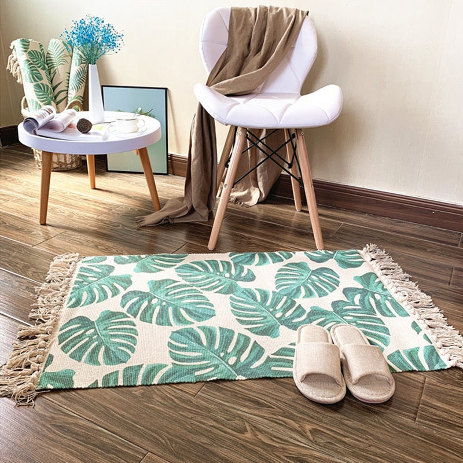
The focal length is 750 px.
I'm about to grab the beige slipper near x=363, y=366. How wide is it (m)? ~0.11 m
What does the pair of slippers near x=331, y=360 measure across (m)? ~0.20 m
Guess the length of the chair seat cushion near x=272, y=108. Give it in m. ~0.42 m
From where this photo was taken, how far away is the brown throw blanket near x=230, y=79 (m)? ~2.48 m
